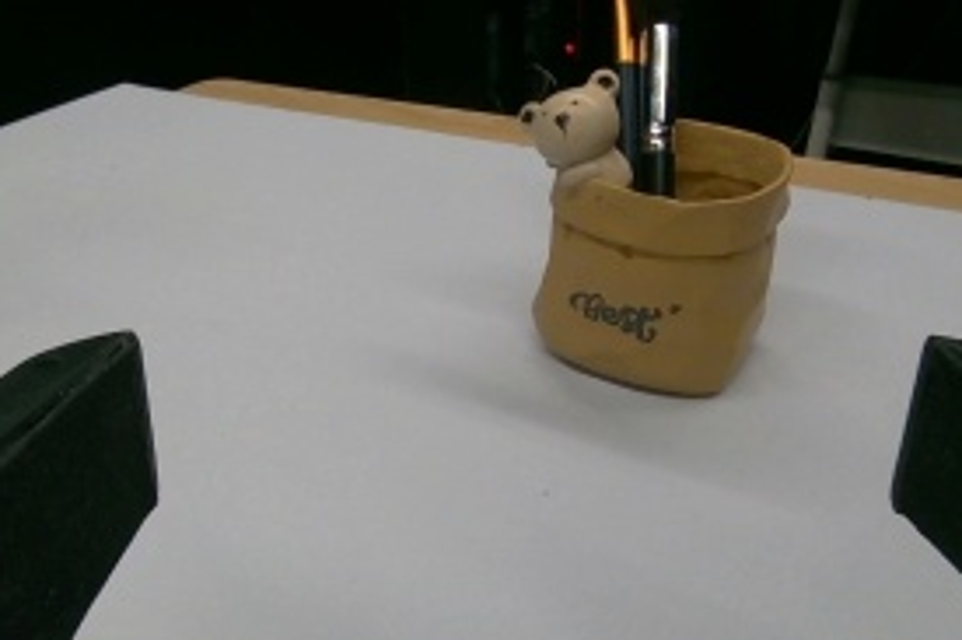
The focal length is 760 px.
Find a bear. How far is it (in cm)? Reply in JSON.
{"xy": [571, 124], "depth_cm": 23.5}
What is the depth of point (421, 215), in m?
0.412
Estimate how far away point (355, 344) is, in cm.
31.3
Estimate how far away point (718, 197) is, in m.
0.283
